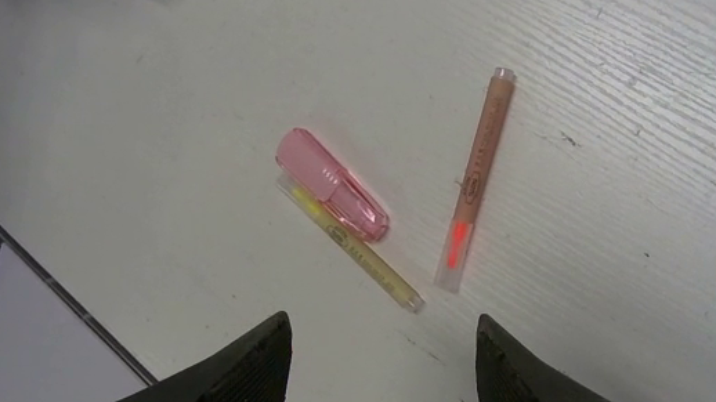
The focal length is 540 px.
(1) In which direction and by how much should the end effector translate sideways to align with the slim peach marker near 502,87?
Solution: right: 55 mm
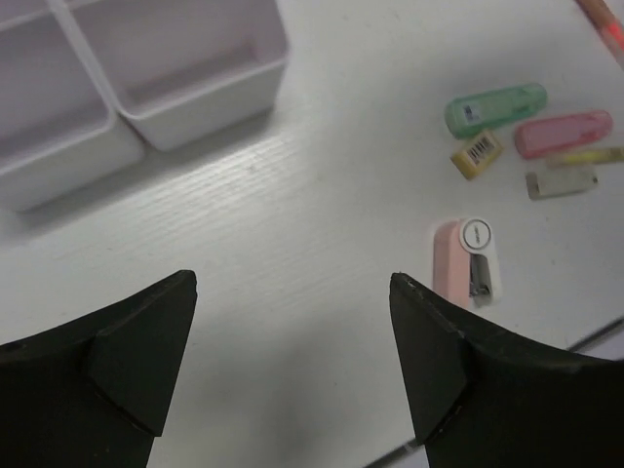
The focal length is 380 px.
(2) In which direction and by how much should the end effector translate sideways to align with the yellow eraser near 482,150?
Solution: right: 136 mm
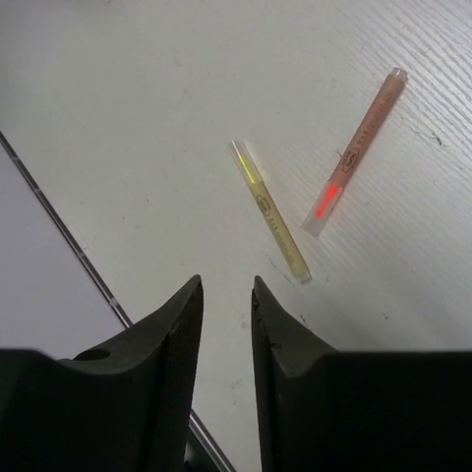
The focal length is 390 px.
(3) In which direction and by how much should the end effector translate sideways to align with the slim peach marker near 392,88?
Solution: right: 99 mm
